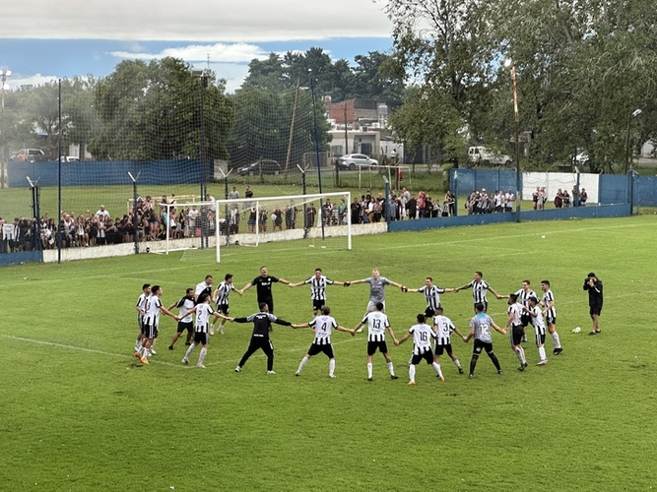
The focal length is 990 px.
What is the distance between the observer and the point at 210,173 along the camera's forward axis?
6830 centimetres

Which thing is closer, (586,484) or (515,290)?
(586,484)

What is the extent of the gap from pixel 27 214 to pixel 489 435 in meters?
44.7

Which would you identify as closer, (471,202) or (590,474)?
(590,474)

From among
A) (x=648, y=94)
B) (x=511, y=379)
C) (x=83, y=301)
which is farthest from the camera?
(x=648, y=94)

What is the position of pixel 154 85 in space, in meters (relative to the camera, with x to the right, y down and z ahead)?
(-11.59, -10.71, 66.19)

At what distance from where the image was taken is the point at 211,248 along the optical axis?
4794 centimetres

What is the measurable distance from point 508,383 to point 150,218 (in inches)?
1136

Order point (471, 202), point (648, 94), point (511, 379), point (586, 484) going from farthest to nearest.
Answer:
point (648, 94), point (471, 202), point (511, 379), point (586, 484)

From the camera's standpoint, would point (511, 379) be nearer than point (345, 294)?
Yes

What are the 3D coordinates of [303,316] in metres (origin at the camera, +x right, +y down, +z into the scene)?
(-0.77, 2.19, 30.96)

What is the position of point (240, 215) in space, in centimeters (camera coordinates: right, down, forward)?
(-437, -155, 4962)

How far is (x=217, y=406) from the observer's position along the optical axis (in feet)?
67.4

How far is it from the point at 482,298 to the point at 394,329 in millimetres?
3132

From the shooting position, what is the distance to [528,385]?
73.1 ft

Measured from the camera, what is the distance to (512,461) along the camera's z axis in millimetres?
17108

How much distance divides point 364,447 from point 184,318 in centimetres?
862

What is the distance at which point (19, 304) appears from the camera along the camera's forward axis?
107 ft

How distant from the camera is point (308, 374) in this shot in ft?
76.4

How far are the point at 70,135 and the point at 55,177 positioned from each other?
4.42m

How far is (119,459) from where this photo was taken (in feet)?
56.9

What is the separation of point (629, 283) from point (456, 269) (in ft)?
23.4

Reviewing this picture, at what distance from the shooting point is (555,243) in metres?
50.1
